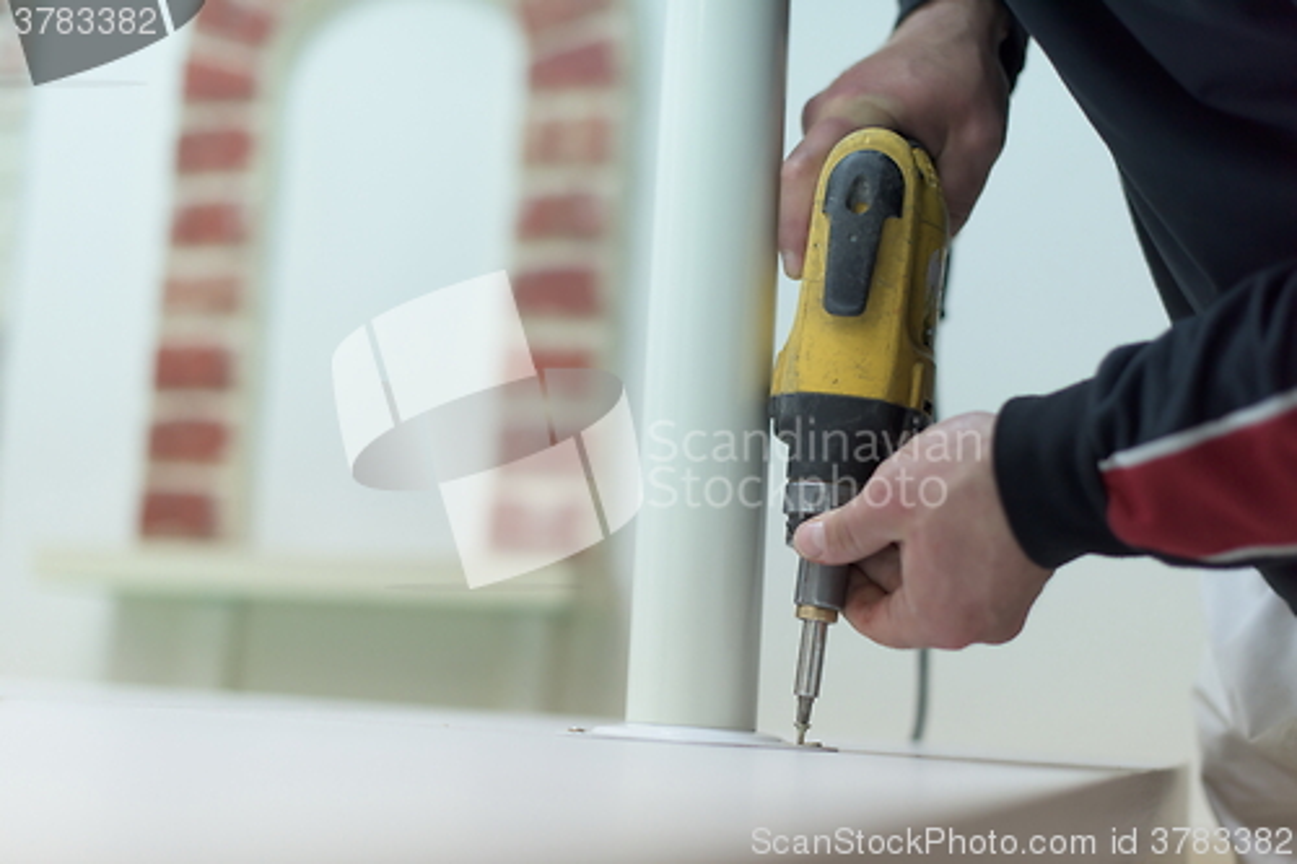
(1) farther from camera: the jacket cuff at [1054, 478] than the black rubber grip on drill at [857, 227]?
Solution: No
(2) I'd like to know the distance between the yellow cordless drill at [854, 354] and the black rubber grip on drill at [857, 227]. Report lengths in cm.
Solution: Around 6.2 cm
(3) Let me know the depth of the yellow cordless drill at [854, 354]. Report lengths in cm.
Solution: Around 78.3 cm
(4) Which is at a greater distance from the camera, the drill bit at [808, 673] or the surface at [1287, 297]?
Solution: The drill bit at [808, 673]
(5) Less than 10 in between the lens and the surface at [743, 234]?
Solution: No
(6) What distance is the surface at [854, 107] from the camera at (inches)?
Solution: Around 35.0 in
